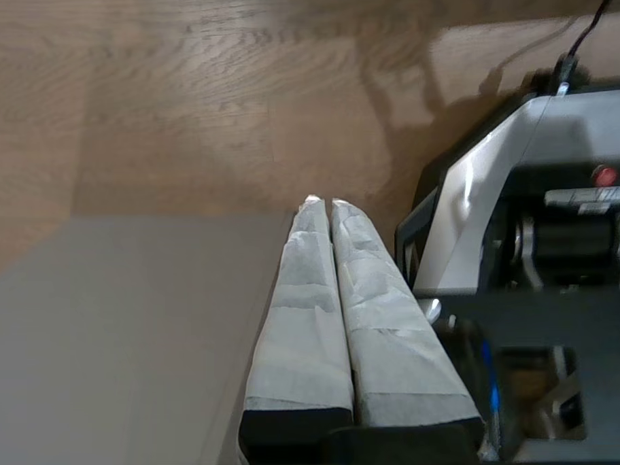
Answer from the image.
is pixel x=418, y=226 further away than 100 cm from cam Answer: No.
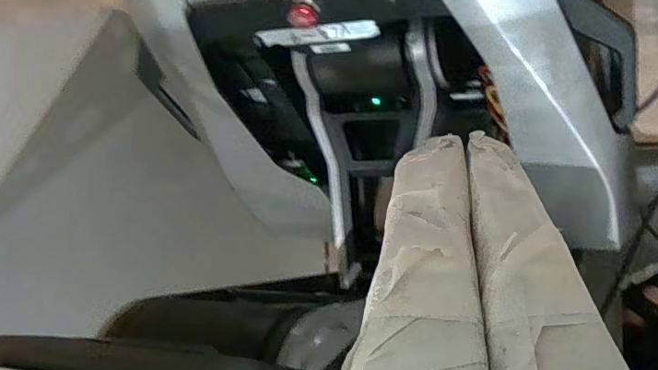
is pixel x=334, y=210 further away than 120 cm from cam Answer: No.
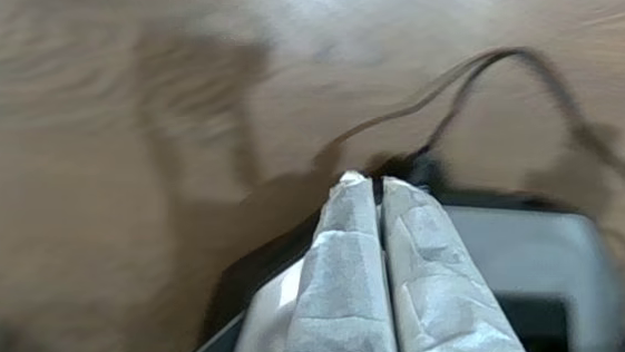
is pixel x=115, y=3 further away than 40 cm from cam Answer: Yes.
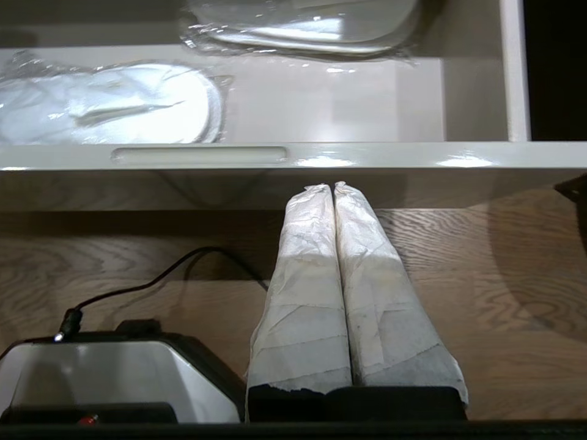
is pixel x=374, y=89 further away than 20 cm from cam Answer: Yes.
